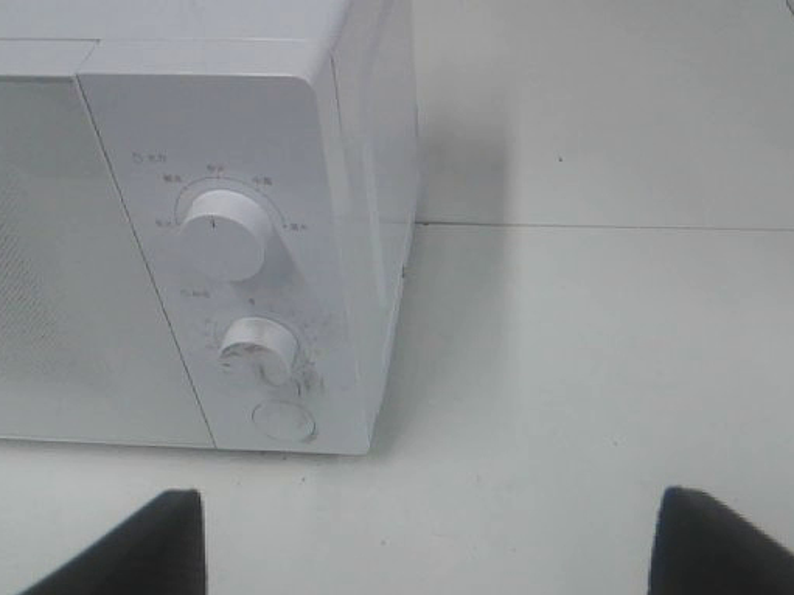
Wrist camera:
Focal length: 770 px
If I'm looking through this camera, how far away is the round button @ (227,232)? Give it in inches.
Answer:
Close to 12.7 in.
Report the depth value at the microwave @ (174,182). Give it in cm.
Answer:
Around 32.7 cm.
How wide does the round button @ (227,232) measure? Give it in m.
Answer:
About 0.034 m, judging by the image.
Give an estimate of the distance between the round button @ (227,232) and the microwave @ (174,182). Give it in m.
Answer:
Best guess: 0.032 m.
